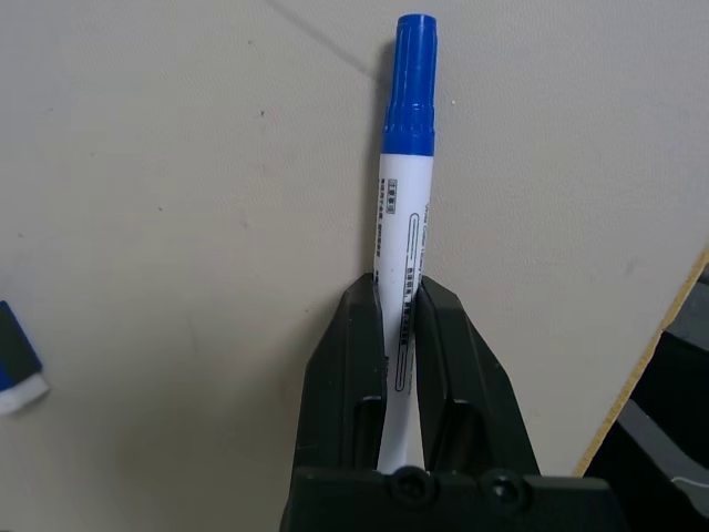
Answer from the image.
What is the true 3D distance from the point at column 53, row 495 to the blue cap @ column 410, row 120? Use cm. No need to be exact.
=> 16 cm.
What is the true 3D distance from the point at column 531, row 64 to the point at column 648, row 74? Use cm. No need to be exact.
=> 3 cm.
What is the true 3D distance from the point at column 479, row 136 to the point at column 582, row 173? Use cm. No need to be exact.
=> 3 cm.
What is the true 3D distance from the point at column 205, row 225 to the point at column 520, row 195? Use cm. No need to be exact.
=> 9 cm.
What's the depth to the blue cap @ column 410, row 120? Use cm. No need to be exact.
=> 10 cm.
Camera-to-point at column 531, row 64 range? Use cm. No need to be exact.
=> 12 cm.
How far away from the viewer does the point at column 582, row 173 sit? Use cm. No need to be exact.
=> 13 cm.
How do the point at column 479, row 136 and the point at column 53, row 495 compare, which is closer to the camera?
=> The point at column 479, row 136.
